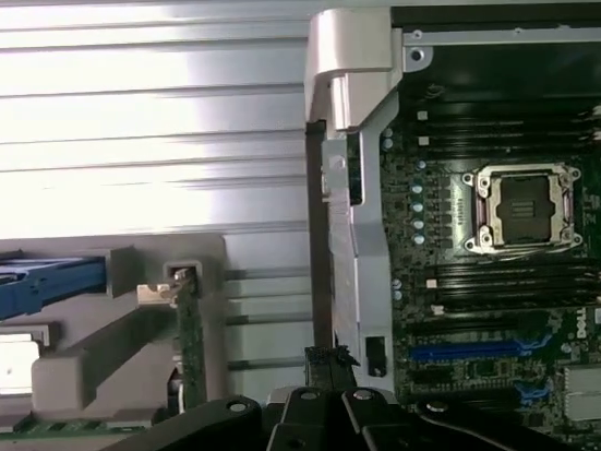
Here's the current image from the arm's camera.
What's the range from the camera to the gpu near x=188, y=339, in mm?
Looks like 304 mm.
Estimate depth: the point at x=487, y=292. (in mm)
The point at x=487, y=292 sits about 356 mm away.
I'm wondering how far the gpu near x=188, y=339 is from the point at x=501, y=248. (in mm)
Straight line: 260 mm.
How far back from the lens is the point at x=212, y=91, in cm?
Somewhere near 37.2 cm.
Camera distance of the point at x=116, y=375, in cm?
Somewhere near 37.1 cm.
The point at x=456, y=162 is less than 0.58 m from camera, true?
yep
